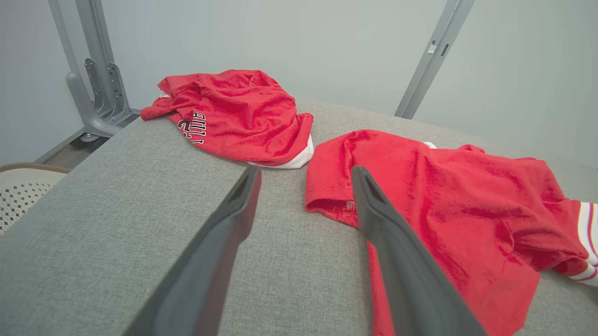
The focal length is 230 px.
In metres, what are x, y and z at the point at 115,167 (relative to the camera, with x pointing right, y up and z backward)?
(-0.206, -0.007, -0.249)

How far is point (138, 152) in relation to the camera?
271 mm

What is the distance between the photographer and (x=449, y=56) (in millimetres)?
690

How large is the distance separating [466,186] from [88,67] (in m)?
1.07

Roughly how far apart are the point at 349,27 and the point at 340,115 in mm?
383

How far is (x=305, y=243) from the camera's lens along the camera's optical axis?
0.21 m

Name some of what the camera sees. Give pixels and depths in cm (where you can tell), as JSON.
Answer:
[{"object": "garment", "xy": [448, 205], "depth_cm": 22.0}, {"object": "pale perforated basket", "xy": [18, 186]}]

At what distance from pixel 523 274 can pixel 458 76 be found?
0.72m

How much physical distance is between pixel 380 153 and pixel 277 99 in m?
0.17

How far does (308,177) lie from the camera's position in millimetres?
245

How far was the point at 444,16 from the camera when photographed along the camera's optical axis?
24.51 inches

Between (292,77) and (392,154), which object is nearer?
(392,154)

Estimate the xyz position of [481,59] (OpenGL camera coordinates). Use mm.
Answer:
(568, 318, -684)

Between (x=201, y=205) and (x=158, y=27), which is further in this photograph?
(x=158, y=27)

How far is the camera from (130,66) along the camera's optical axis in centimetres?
75.3

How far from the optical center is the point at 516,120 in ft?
2.59

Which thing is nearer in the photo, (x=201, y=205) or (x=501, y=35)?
(x=201, y=205)

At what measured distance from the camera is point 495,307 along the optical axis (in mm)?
183
